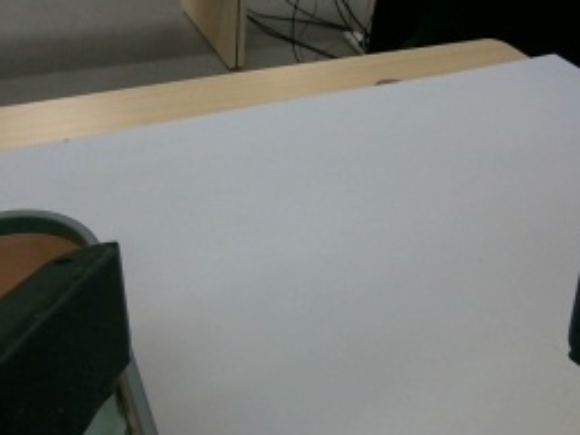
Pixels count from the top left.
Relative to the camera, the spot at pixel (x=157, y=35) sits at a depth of 2.15 meters.
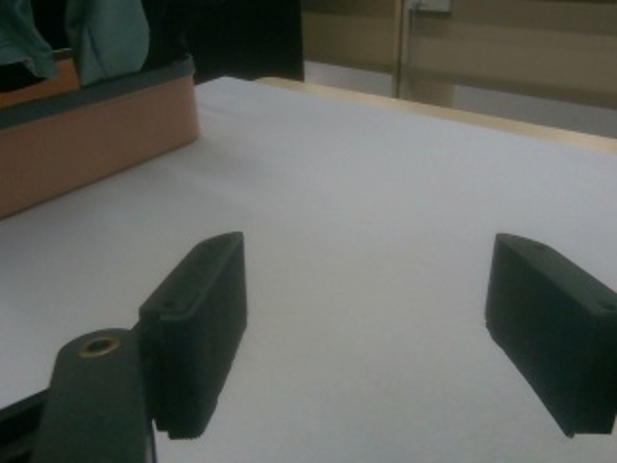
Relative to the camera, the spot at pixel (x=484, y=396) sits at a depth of 0.21 meters.
